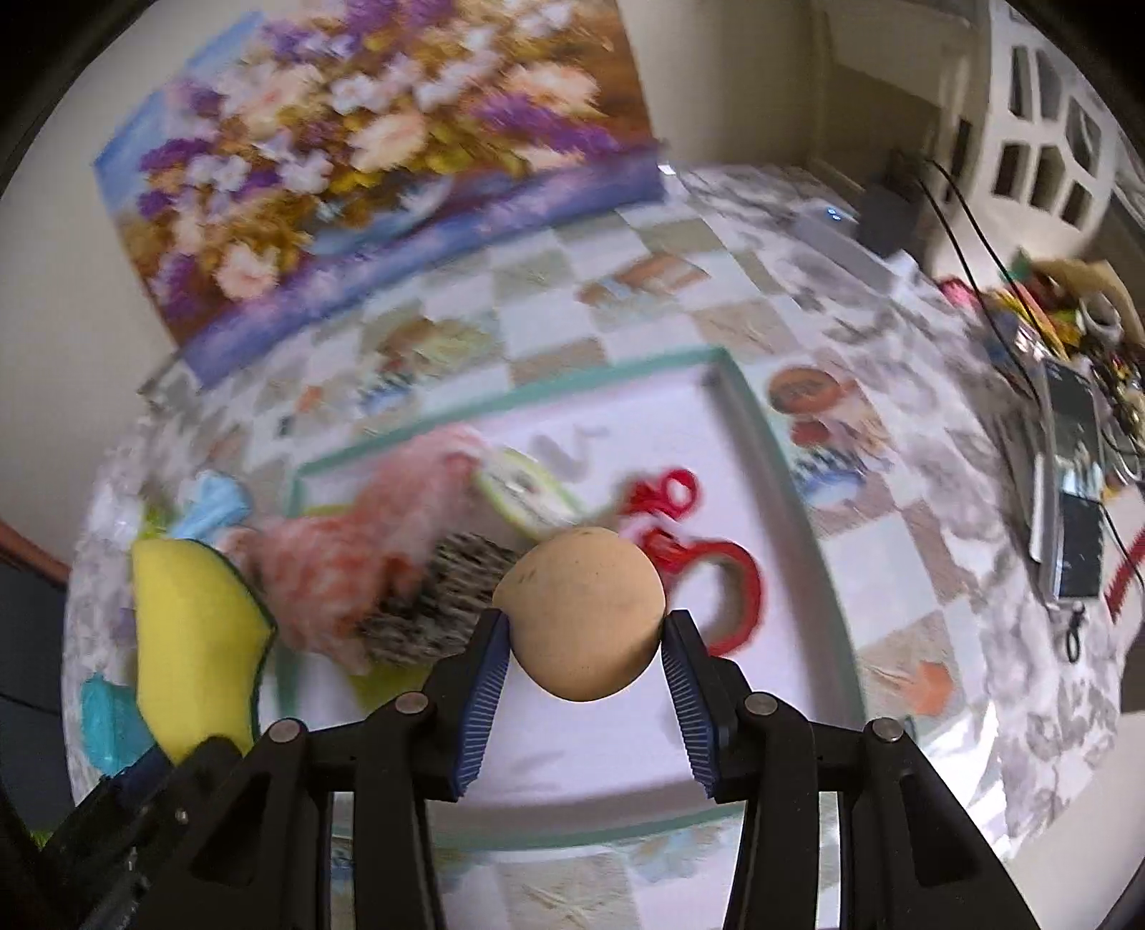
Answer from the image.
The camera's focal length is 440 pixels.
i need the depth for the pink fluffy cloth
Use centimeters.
~19.9 cm
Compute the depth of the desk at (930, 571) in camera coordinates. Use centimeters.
~18.6 cm
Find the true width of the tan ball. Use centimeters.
~4.6 cm
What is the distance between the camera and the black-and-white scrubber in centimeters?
~18.7 cm
